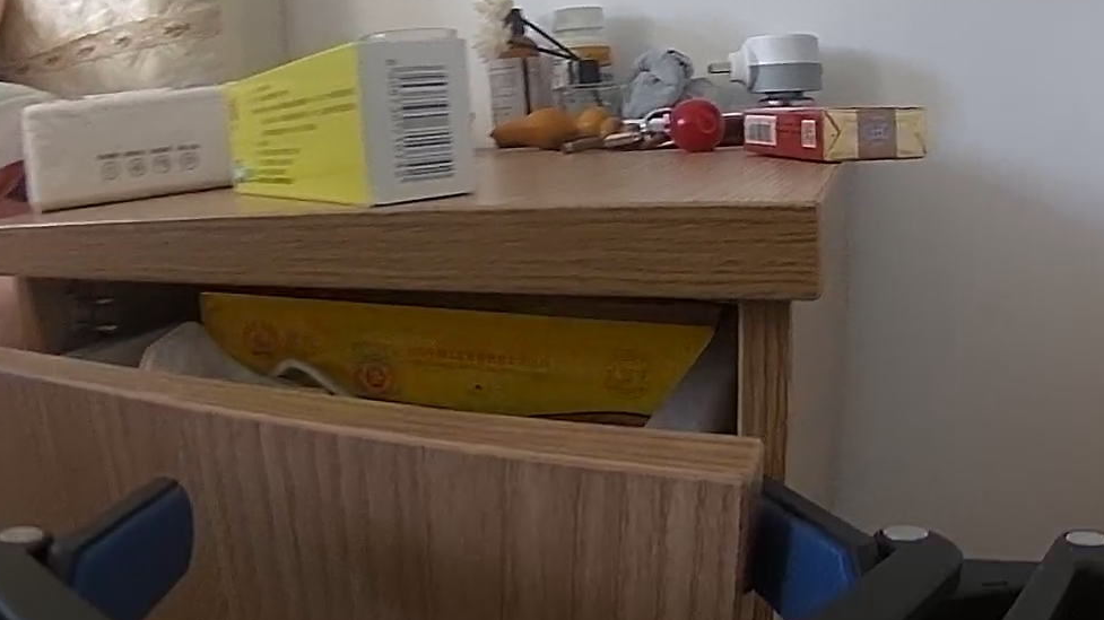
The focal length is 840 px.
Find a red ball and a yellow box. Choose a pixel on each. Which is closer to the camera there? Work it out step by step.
Red ball: pixel (694, 125), depth ~ 42.8 cm
Yellow box: pixel (367, 120), depth ~ 25.2 cm
Comparison: 25.2 < 42.8
Answer: yellow box
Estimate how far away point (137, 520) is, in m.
0.11
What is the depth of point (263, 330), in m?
0.35
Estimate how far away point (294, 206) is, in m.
0.28
